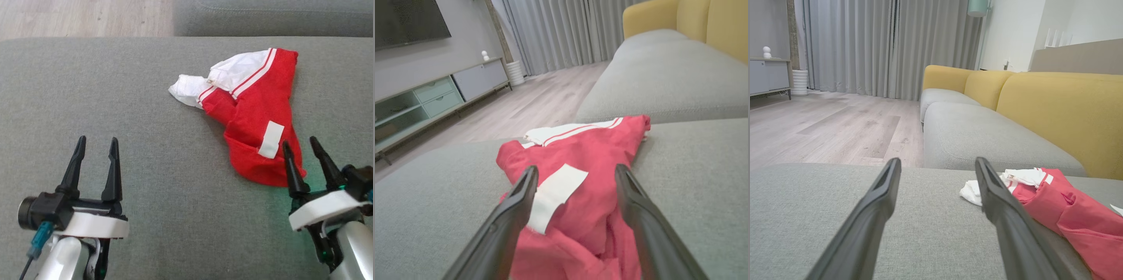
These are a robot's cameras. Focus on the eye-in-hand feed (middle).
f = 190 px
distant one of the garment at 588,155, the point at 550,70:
The point at 550,70.
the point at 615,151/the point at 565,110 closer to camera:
The point at 615,151.
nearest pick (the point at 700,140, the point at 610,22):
The point at 700,140.
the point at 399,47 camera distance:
205 cm.
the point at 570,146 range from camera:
22 cm.
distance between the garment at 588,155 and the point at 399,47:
266 cm.
